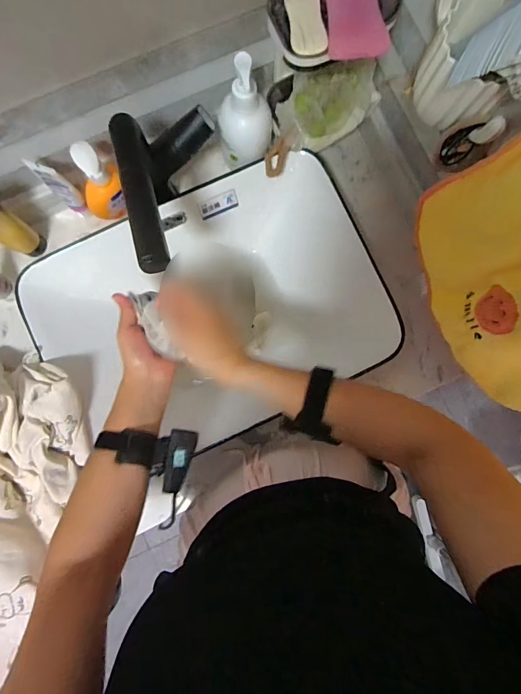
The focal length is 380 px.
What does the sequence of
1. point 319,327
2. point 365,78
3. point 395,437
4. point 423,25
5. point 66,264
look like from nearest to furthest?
point 395,437 → point 423,25 → point 365,78 → point 66,264 → point 319,327

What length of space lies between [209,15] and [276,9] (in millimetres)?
82

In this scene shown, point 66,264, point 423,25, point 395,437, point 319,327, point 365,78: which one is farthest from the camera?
point 319,327

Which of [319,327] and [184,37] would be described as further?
[319,327]

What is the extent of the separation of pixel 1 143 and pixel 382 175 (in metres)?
0.490

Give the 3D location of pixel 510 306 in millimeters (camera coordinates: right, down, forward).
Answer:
(239, -39, 361)

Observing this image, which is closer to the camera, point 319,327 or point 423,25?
point 423,25

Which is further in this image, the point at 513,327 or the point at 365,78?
the point at 365,78

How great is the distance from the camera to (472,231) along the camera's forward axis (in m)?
0.379

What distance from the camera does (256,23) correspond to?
42.2 cm

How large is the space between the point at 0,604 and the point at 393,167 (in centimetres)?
73.5

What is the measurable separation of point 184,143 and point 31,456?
424 mm

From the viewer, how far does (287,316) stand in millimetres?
625

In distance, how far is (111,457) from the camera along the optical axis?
0.379 meters

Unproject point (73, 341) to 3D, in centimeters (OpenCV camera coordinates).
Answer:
(-27.4, -0.7, 55.3)

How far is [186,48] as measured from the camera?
0.421 metres

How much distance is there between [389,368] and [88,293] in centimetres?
45.6

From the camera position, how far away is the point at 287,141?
0.491m

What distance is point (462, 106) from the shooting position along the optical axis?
1.156 ft

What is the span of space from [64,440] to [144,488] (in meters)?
0.155

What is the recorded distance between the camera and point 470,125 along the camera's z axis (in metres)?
0.368

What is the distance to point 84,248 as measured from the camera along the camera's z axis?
0.541 m

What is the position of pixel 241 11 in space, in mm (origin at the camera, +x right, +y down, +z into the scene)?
(-21, -366, 412)
